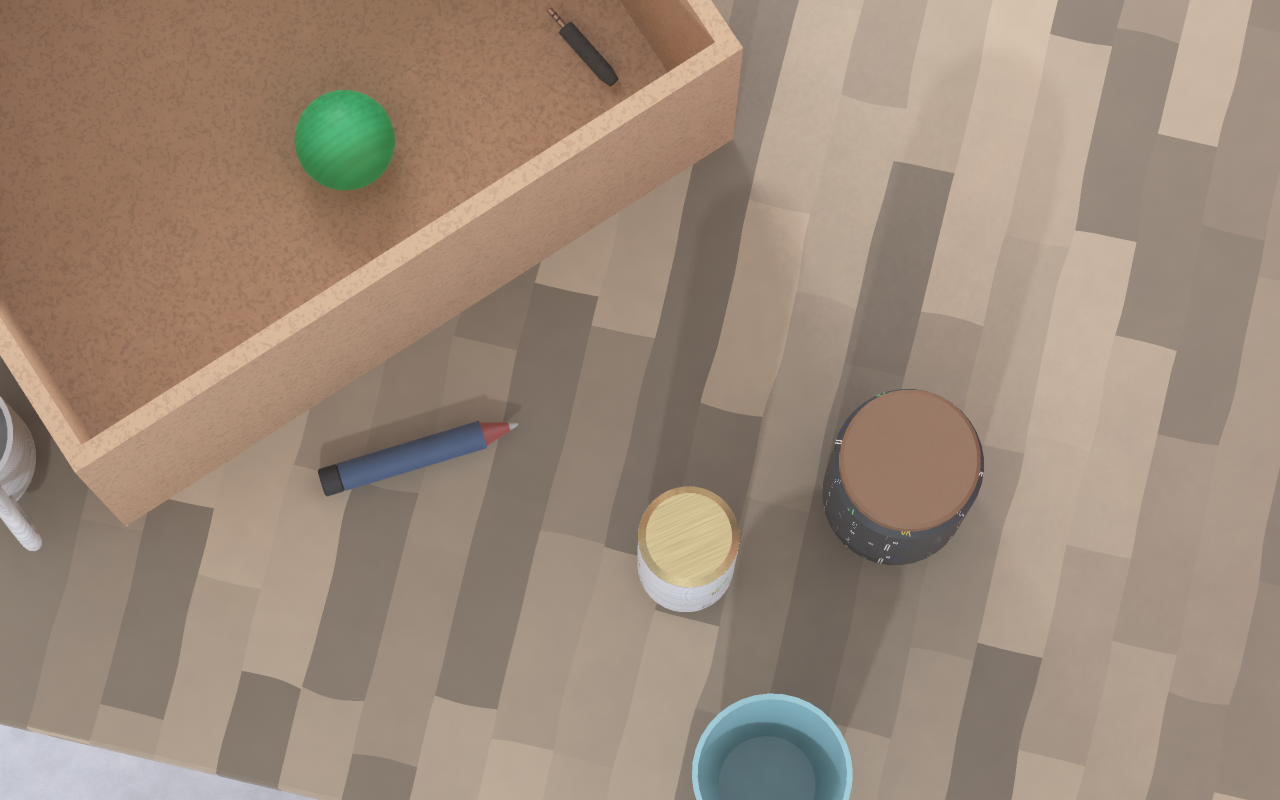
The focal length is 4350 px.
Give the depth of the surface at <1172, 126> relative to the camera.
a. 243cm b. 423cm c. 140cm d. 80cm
a
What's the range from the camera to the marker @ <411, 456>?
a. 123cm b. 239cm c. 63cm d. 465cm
b
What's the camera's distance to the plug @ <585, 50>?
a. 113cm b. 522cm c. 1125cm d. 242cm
d
